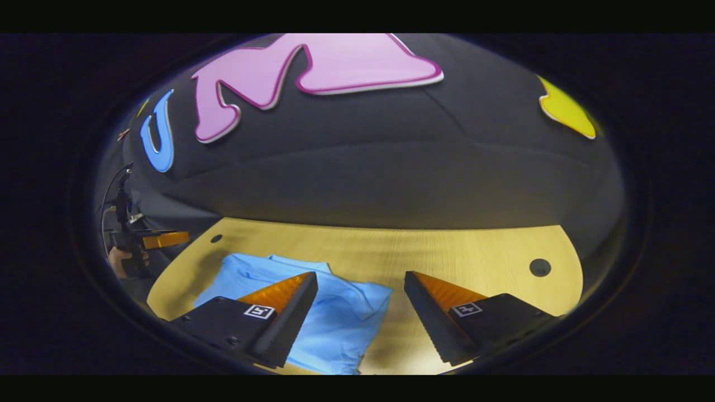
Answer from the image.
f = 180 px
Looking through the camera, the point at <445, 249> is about 35.0 cm away.
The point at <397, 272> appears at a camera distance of 32.5 cm.
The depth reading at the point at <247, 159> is 30.4 cm.
